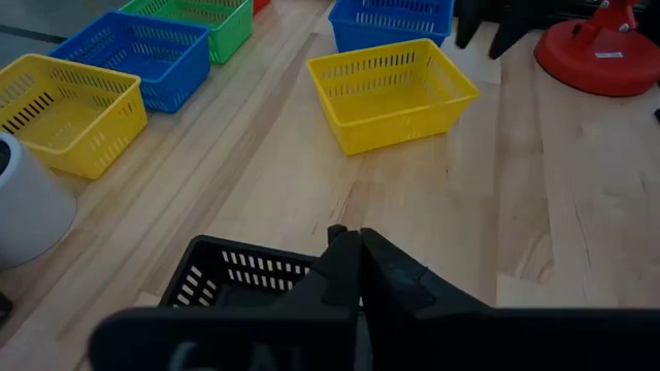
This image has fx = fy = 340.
[INFO] gripper advance needed to reach the yellow basket @ (x=72, y=107) (cm): 30.8
[INFO] the green basket @ (x=225, y=25) position wrt fingertips (cm): left: 15.4; up: 10.9; forward: 39.0
[INFO] the yellow basket @ (x=72, y=107) horizontal side vs hand: left
[INFO] the white pot @ (x=37, y=202) horizontal side vs hand: left
[INFO] fingers-to-yellow basket @ (x=72, y=107) vertical offset, tool frame (cm): up: 1.2
